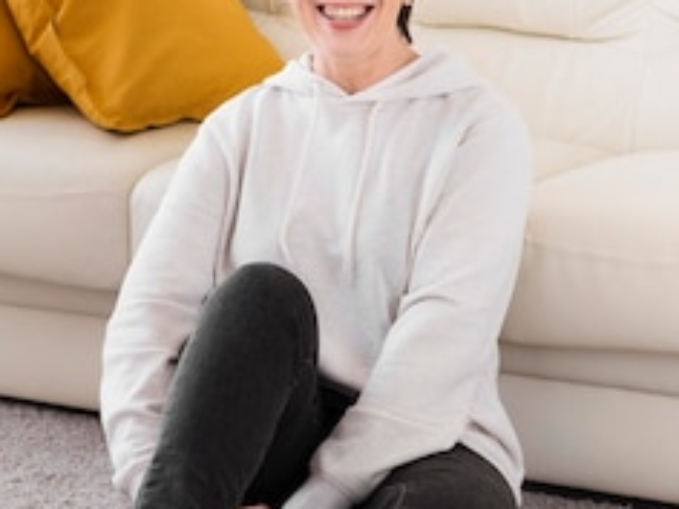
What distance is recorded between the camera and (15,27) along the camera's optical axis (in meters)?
3.49

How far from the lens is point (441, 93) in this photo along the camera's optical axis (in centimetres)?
266

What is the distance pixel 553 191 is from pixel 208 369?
780 mm

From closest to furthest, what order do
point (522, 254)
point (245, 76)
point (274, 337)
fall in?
1. point (274, 337)
2. point (522, 254)
3. point (245, 76)

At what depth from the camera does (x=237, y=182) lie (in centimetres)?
270

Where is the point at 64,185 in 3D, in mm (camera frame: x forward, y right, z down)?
(3213, -377, -95)

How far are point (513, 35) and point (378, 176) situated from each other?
3.43ft

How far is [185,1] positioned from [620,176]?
75cm

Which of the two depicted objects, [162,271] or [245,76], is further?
[245,76]

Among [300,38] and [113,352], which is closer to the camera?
[113,352]

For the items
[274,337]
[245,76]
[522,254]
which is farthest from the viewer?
[245,76]

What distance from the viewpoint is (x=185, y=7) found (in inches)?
136

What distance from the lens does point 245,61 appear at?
11.4ft

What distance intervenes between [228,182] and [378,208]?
0.62ft

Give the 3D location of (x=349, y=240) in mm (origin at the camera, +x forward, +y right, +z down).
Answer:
(2626, 11, -16)

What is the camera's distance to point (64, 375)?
132 inches

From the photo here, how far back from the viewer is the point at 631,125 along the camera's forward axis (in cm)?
348

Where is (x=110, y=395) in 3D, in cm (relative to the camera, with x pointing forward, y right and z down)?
(258, -25, 16)

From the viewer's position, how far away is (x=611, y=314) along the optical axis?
2872 millimetres

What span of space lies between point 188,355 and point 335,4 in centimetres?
46

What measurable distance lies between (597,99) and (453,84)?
0.89 meters

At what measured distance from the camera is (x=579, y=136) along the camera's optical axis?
3.51 metres

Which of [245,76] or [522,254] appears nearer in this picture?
[522,254]
